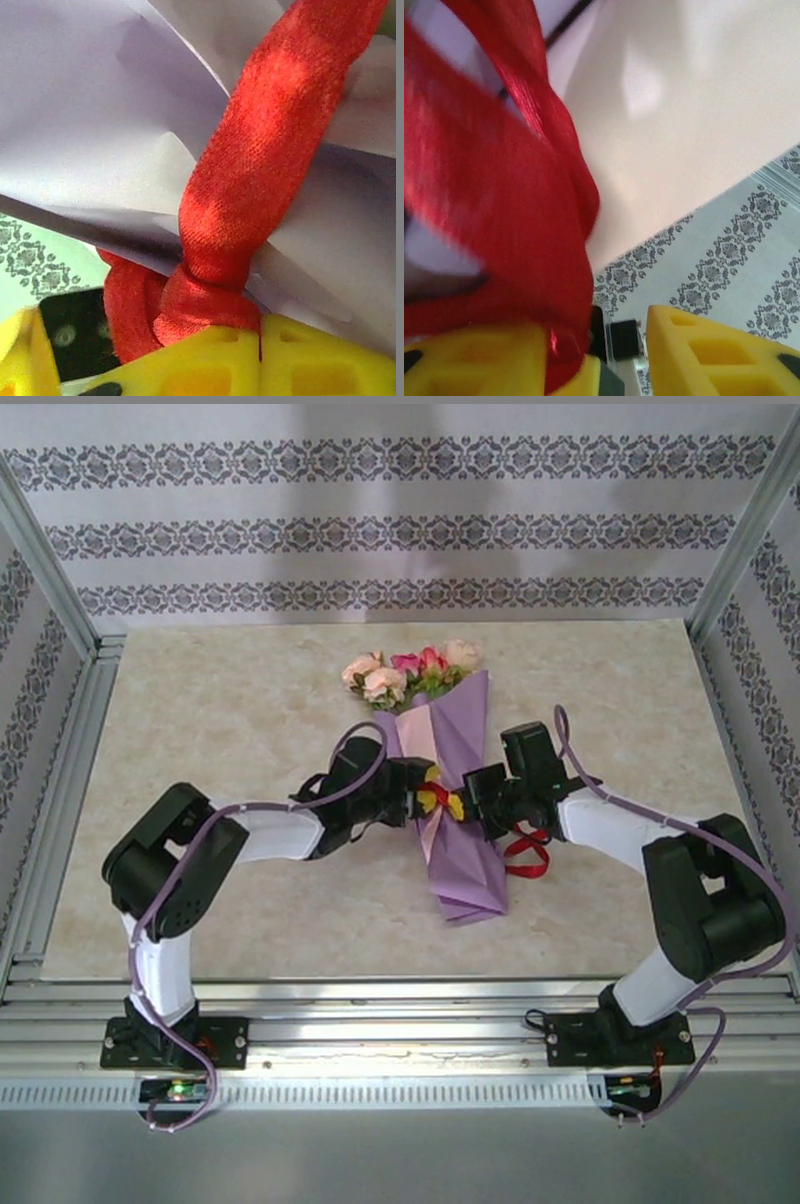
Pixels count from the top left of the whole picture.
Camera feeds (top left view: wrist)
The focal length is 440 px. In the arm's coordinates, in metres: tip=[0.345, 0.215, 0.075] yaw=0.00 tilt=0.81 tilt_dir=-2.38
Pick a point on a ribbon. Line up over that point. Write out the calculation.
Ribbon: pixel (264, 123)
Going straight down, the gripper lands at: (273, 314)
Error right in the image ≈ -0.011 m
Error up in the image ≈ 0.049 m
Image right, in the arm's axes = (cos(yaw), sin(yaw)) = (cos(0.00), sin(0.00)) = (1.000, 0.000)
Image up, in the arm's axes = (-sin(yaw), cos(yaw)) = (0.000, 1.000)
Move = error right · image right + error up · image up = -0.011 · (1.000, 0.000) + 0.049 · (0.000, 1.000) = (-0.011, 0.049) m
Goal = tip + move = (0.345, 0.215) + (-0.011, 0.049) = (0.334, 0.264) m
Length of the move = √((-0.011)² + 0.049²) = 0.050 m
Lined up to begin with (within 0.02 m)? 0.050 ≥ 0.02, so no
